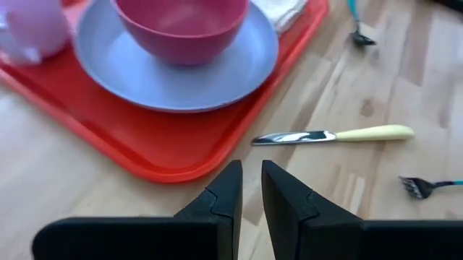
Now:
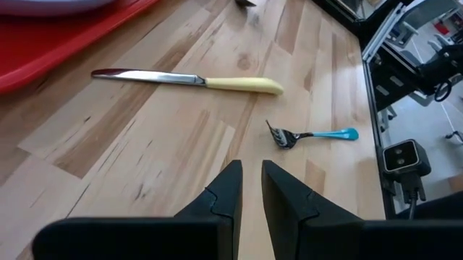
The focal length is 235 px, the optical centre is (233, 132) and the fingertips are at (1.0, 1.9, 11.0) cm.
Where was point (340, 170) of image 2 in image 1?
out of view
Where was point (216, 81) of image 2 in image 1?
[344, 135]
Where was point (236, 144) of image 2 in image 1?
[367, 195]
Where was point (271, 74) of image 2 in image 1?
[398, 115]
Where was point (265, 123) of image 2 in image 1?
[395, 172]
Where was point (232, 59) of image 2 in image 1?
[356, 107]
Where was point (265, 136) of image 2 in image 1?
[395, 186]
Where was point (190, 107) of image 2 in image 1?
[324, 162]
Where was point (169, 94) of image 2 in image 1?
[306, 152]
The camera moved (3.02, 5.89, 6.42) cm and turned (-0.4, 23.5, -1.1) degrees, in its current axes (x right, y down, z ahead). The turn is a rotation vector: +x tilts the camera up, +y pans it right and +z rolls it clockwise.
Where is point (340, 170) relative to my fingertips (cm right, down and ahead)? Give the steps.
In image 1: out of view, so can't triangulate
Depth ~ 29.9 cm
Right of the camera ~ 13.7 cm
Down from the camera ~ 5.0 cm
Offset = (right, down, depth) - fingertips = (13.7, 5.0, 29.9) - (1.0, 1.9, 11.0) = (12.7, 3.1, 18.9) cm
Between the fingers? no
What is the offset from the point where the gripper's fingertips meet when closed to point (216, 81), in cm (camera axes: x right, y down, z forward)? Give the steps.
In image 1: (344, 135)
Lens distortion: small
With the camera's turn undone = (344, 135) rotated by (0.4, -23.5, 1.1) degrees = (240, 134)
Disparity in y = 134 - 81 = 53 px
Pixels from centre = 134 - 132 = 2 px
Depth = (focal length * move down - pixels from centre * move ahead) / disparity = (235 * 5.89 - 2 * 6.42) / 53 = (1384.15 - 12.84) / 53 = 1371.31 / 53 = 25.9 cm
Right of the camera = (x - centre x) * depth / focal length = (216 - 233) * 25.9 / 235 = -1.9 cm
Down from the camera = (y - centre y) * depth / focal length = (81 - 132) * 25.9 / 235 = -5.6 cm
Offset = (right, down, depth) - fingertips = (-1.9, -5.6, 25.9) - (1.0, 1.9, 11.0) = (-2.9, -7.5, 14.9) cm
Between the fingers? no
